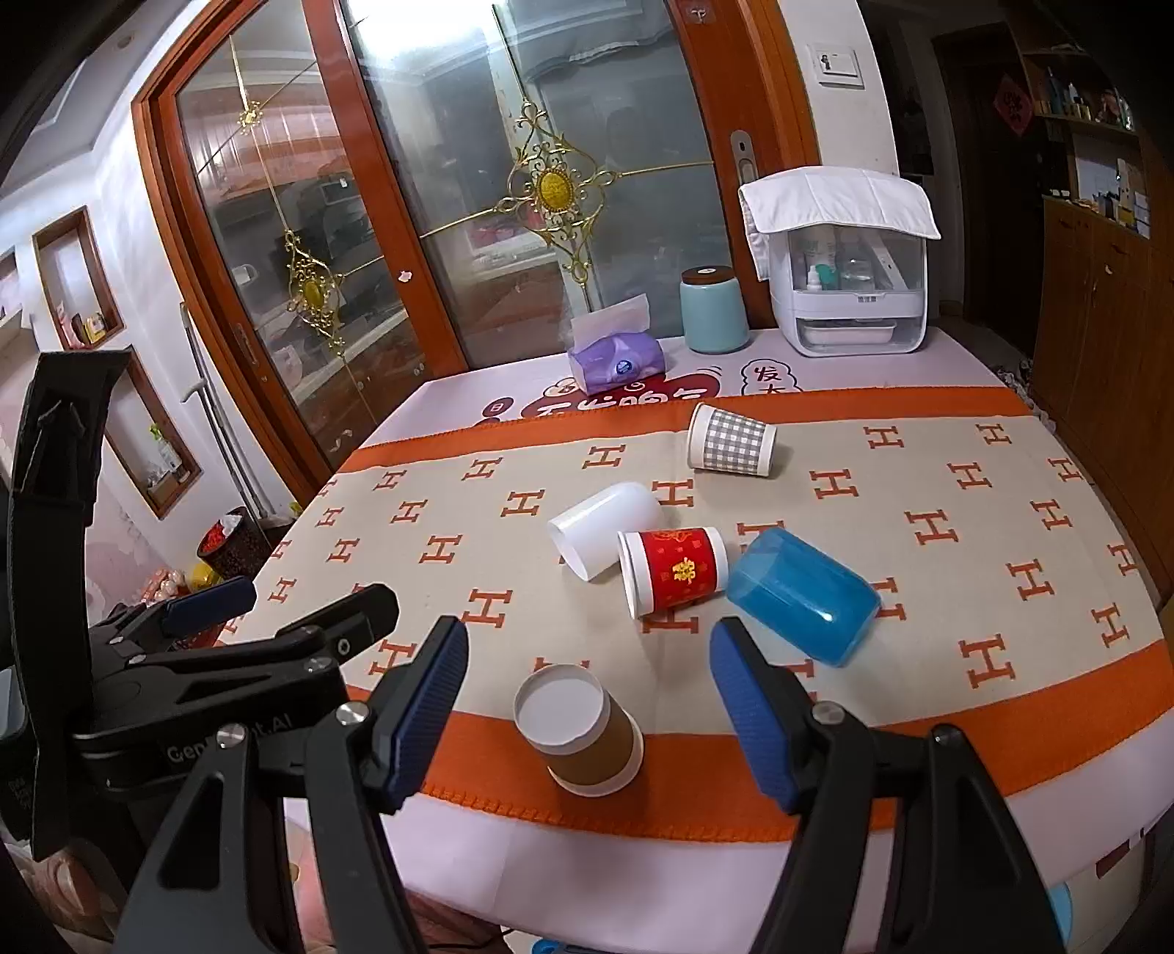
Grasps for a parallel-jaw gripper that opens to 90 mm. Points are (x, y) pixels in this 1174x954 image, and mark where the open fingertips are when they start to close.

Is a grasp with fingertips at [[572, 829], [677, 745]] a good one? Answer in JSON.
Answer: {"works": false, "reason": "misses"}

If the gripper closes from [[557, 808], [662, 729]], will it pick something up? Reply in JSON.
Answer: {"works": false, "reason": "slips"}

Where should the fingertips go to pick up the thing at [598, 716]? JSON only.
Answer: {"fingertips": [[528, 766], [628, 693]]}

